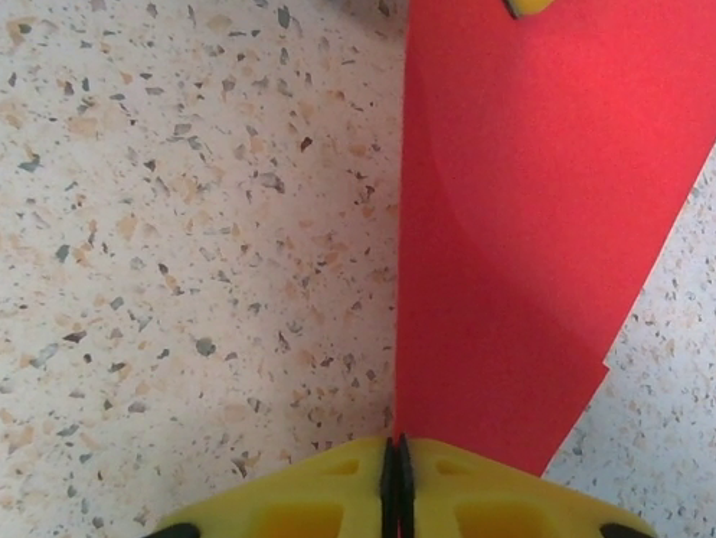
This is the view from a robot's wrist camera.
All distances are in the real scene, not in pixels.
The segment joining the point at (64, 114) and the point at (300, 232) has a length of 5.0 centimetres.
Depth comparison of the sheet @ (545, 193) and the point at (64, 114): the farther is the sheet @ (545, 193).
Between the point at (300, 232) and the point at (51, 498), the one that comes first in depth is the point at (51, 498).
